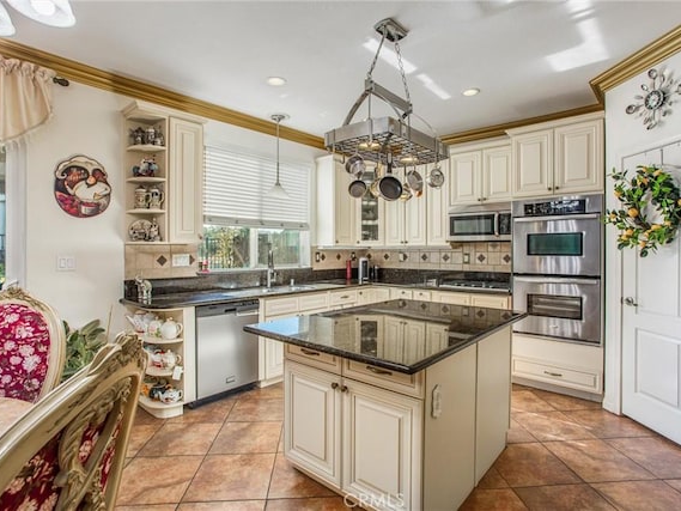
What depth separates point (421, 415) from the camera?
1.54m

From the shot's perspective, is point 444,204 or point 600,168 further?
point 444,204

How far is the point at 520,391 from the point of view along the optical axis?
135 inches

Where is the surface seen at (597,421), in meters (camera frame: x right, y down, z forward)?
(1.97, 1.27, 2.80)

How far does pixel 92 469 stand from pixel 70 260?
104 inches

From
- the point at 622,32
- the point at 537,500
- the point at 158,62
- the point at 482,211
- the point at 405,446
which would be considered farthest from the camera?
the point at 482,211

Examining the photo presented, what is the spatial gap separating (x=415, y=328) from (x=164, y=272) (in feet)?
8.14

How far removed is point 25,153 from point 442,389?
3.18 metres

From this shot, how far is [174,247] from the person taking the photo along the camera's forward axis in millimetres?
3510

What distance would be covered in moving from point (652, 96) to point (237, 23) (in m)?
2.82

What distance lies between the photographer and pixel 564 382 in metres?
3.28

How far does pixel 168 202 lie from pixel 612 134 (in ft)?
12.1

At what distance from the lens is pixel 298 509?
1.89m

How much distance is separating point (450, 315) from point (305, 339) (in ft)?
3.33

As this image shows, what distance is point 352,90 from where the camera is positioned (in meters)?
3.21

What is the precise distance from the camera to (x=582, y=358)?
318cm

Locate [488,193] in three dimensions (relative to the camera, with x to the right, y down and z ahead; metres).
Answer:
(1.56, -0.65, 3.90)

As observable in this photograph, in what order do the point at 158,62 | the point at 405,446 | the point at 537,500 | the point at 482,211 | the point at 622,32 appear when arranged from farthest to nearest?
1. the point at 482,211
2. the point at 158,62
3. the point at 622,32
4. the point at 537,500
5. the point at 405,446

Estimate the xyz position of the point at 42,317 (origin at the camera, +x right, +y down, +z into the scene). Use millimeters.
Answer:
(-1320, 276, 1731)

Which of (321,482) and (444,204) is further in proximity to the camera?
(444,204)

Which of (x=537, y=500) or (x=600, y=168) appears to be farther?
(x=600, y=168)

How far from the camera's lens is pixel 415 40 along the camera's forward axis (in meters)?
2.41

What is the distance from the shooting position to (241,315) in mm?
3349
